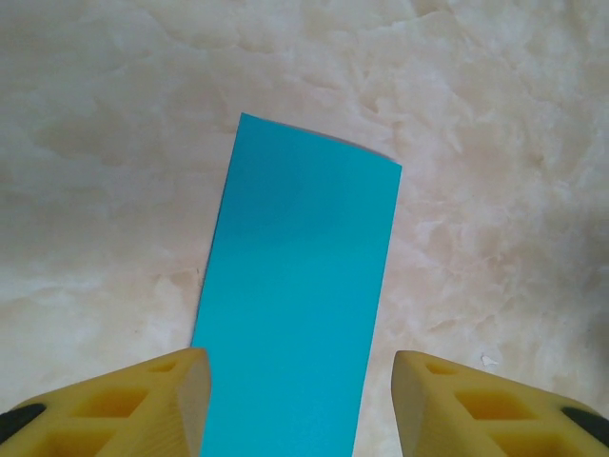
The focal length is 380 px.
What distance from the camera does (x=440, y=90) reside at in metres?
0.24

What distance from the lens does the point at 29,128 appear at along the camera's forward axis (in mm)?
151

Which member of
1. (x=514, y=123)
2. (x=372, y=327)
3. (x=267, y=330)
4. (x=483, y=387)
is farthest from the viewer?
(x=514, y=123)

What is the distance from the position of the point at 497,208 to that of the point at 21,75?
0.917ft

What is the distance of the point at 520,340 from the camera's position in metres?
0.27

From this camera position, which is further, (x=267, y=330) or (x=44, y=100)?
(x=267, y=330)

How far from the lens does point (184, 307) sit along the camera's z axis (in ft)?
0.57

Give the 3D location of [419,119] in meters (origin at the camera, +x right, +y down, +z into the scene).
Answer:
(0.076, -0.071, 0.235)

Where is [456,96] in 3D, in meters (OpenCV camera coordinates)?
(0.105, -0.090, 0.248)

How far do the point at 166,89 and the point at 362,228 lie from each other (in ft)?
0.41

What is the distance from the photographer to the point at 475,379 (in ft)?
0.24

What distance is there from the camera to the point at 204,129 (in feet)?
0.59

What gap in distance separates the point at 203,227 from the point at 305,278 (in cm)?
6.0

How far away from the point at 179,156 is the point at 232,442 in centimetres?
13.9

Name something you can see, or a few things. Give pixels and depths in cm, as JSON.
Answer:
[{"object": "sheet", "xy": [295, 286], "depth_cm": 19.7}]

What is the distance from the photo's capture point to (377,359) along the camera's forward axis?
0.22 meters

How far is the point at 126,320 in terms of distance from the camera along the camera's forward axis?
164mm
